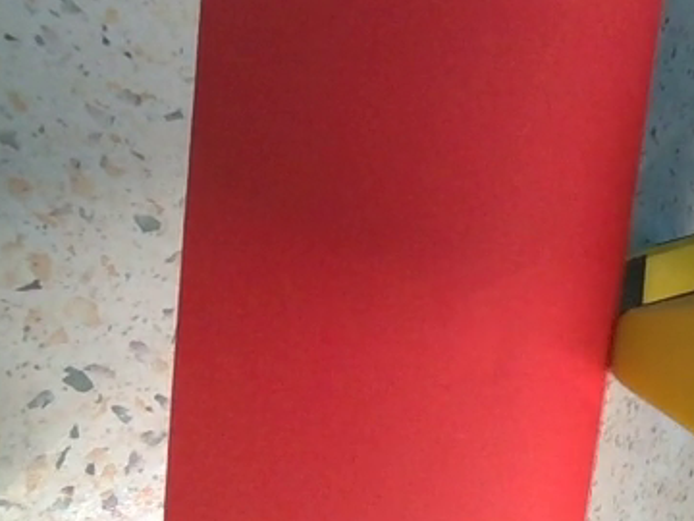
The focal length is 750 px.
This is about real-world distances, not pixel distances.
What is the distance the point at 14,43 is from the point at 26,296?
0.114 feet

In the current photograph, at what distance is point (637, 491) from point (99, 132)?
0.222 meters

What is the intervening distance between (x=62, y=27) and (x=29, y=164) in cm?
2.0

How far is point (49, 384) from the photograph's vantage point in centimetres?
11.6

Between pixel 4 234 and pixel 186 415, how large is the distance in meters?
0.042

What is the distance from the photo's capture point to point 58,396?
117mm

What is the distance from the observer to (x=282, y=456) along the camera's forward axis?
5.52 inches

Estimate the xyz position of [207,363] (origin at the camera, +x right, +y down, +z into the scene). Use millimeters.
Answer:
(-24, 18, 132)

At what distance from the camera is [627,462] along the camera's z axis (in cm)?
24.7

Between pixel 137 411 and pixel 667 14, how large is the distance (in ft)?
0.656

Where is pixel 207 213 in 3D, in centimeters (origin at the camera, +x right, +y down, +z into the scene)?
(-2.3, -0.8, 13.0)

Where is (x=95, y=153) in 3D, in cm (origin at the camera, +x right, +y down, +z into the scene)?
(-3.7, -1.6, 11.8)

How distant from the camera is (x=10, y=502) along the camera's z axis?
0.113 meters

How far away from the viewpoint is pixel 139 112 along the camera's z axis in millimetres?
122

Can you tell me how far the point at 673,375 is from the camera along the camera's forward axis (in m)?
0.147

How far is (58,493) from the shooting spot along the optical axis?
118 millimetres

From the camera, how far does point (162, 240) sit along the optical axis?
0.126 metres
